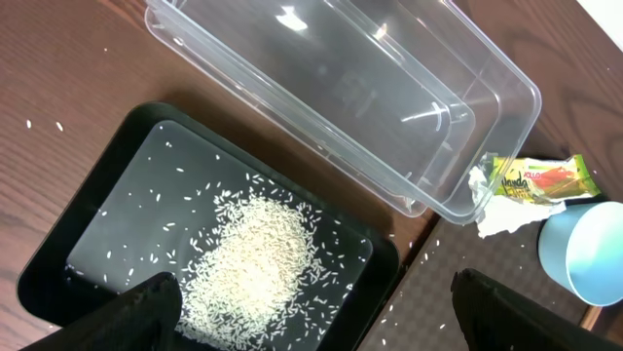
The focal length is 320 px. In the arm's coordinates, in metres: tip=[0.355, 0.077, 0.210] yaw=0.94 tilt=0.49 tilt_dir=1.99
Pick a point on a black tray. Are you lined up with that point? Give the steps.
Black tray: pixel (113, 219)
Going straight down, the gripper lands at: (254, 203)
Error right in the picture ≈ -0.121 m
Error up in the picture ≈ -0.012 m
Picture right, in the arm's axes = (cos(yaw), sin(yaw)) = (cos(0.94), sin(0.94)) = (0.590, 0.808)
Picture up, in the arm's axes = (-sin(yaw), cos(yaw)) = (-0.808, 0.590)
Move = error right × picture right + error up × picture up = -0.121 × (0.590, 0.808) + (-0.012) × (-0.808, 0.590) = (-0.062, -0.105) m
Target = tip + move = (0.355, 0.077) + (-0.062, -0.105) = (0.293, -0.028) m
Length of the move = √((-0.062)² + (-0.105)²) = 0.122 m
Lined up (within 0.02 m)? 0.122 ≥ 0.02, so no
